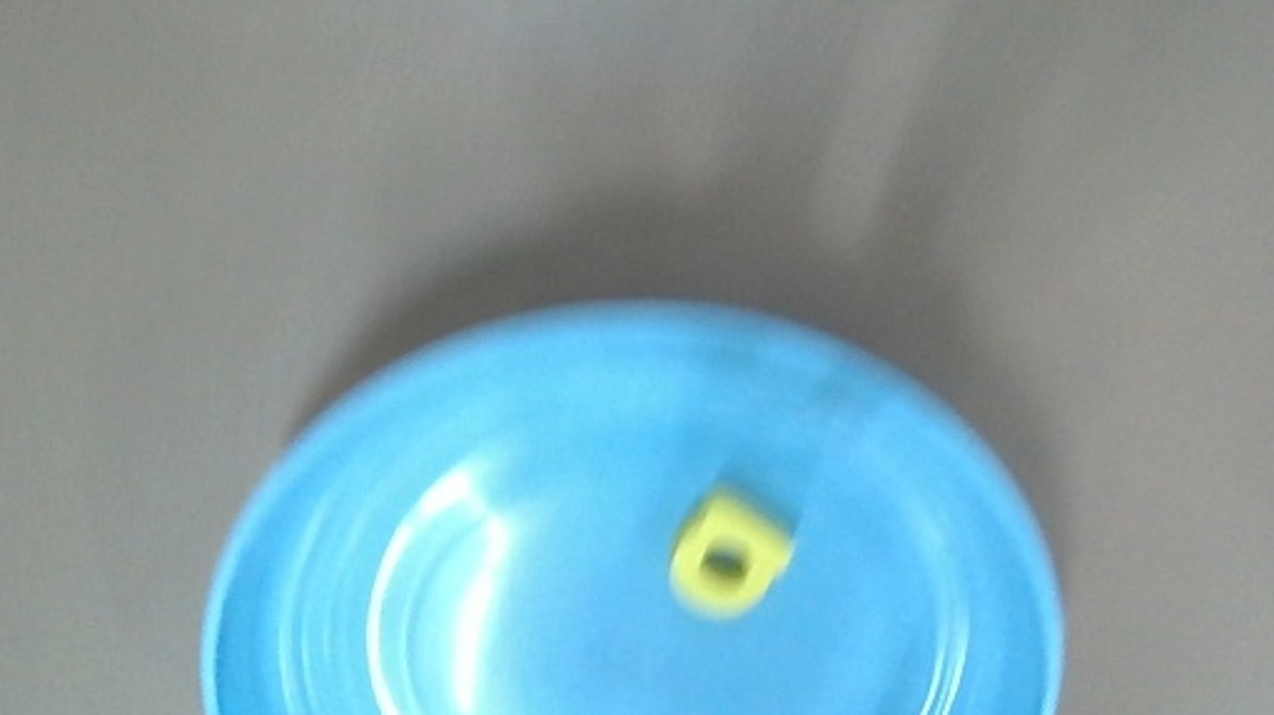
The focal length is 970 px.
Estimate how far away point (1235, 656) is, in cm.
25.8
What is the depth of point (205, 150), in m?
0.182
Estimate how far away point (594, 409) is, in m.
0.205
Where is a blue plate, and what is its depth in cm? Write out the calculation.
Position in the image: (455, 646)
Opposite edges: (204, 627), (1059, 614)
Span in pixels = sqrt((1059 - 204)^2 + (627 - 614)^2) = 855 px
True span: about 18.6 cm
Distance = focal length * true span / span in pixels = 970 * 18.6 / 855 = 21.1 cm
